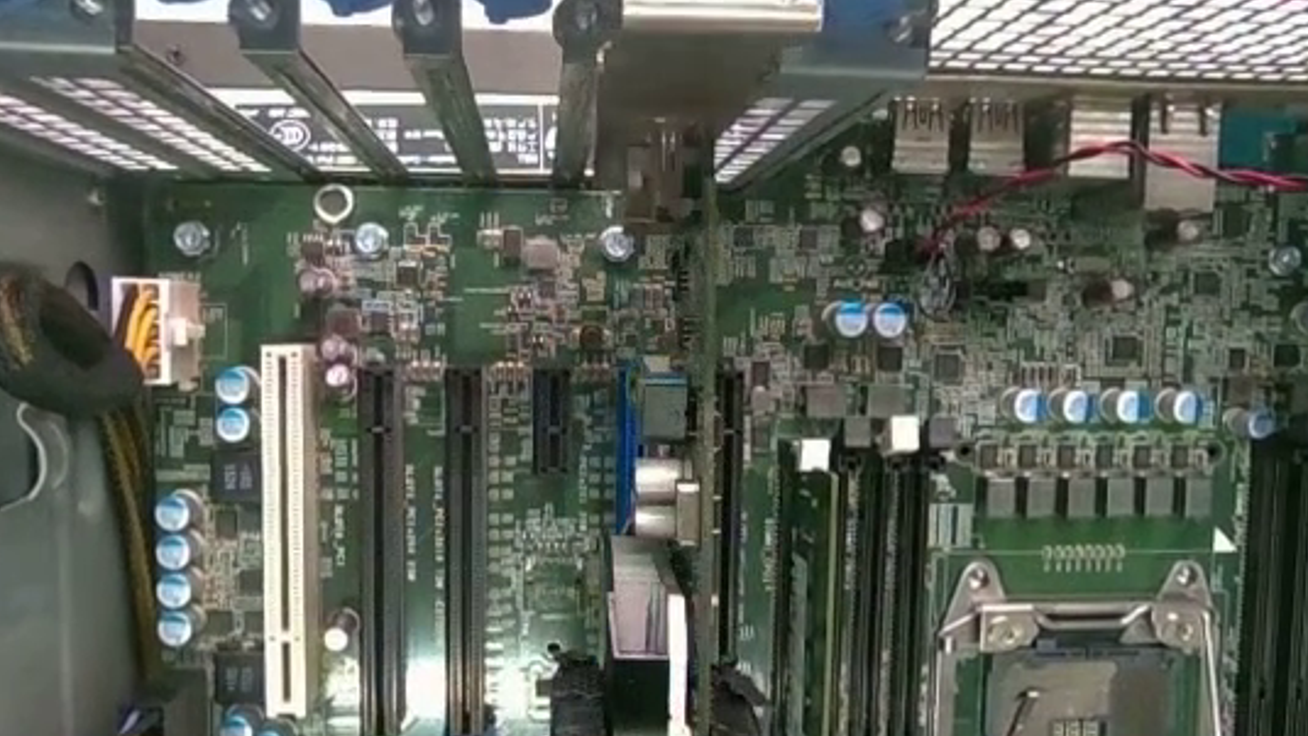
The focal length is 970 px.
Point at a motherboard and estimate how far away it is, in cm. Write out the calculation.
Location: (957, 436)
Opposite edges: (155, 452), (1249, 505)
Size in pixels = √((1249 - 155)² + (505 - 452)²) = 1095 px
Actual size ≈ 27.5 cm
Distance from the camera = focal length · actual size / size in pixels = 970 · 27.5 / 1095 = 24.4 cm
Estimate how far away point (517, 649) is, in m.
0.236
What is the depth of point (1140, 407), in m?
0.240
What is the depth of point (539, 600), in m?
0.236
